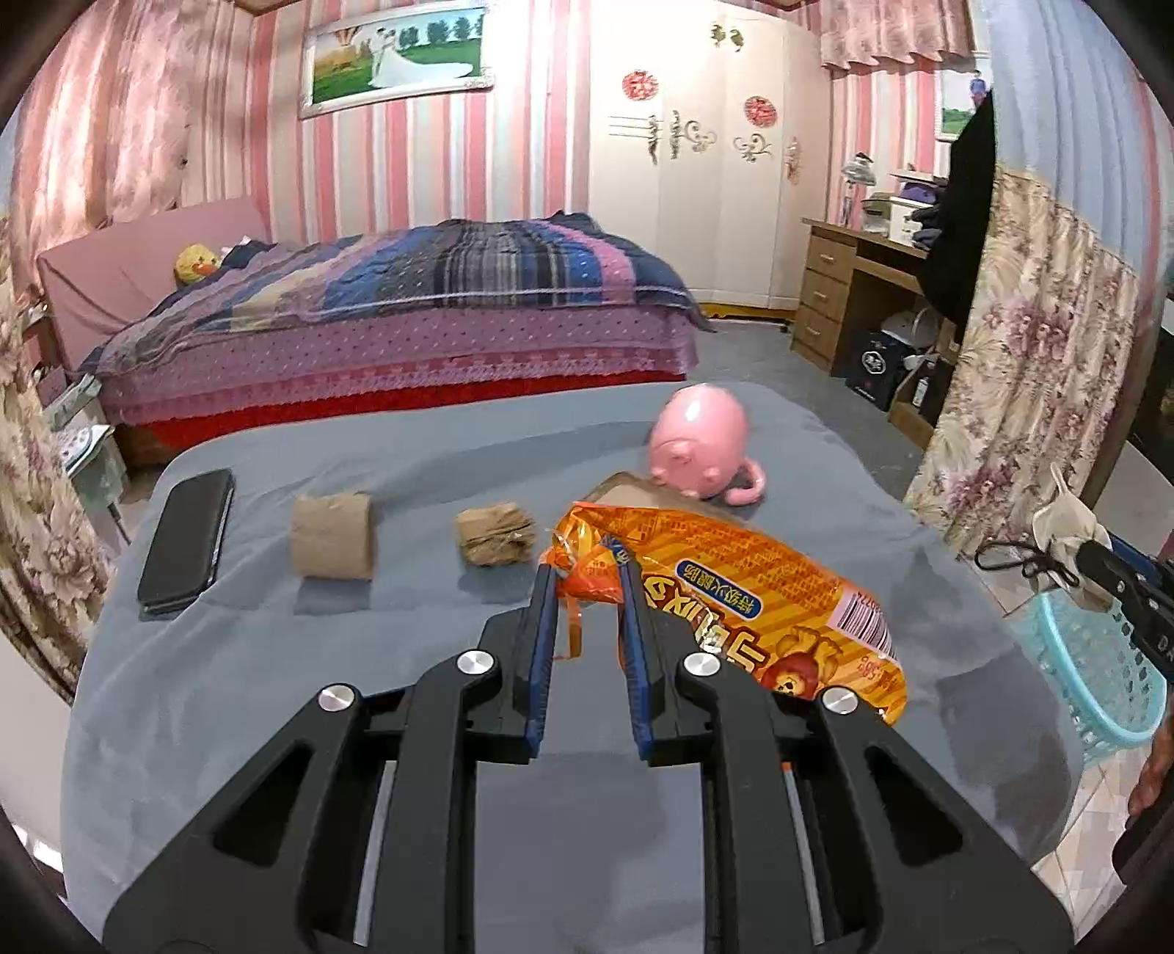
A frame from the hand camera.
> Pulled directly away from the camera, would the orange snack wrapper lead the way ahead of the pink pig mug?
No
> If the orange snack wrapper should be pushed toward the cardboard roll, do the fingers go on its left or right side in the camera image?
Right
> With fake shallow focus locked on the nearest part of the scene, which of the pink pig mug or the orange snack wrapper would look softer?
The pink pig mug
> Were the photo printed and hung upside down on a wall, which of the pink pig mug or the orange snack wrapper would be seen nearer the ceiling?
The orange snack wrapper
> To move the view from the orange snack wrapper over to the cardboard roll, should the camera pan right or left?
Left
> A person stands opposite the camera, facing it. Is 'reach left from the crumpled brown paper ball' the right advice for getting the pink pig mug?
Yes
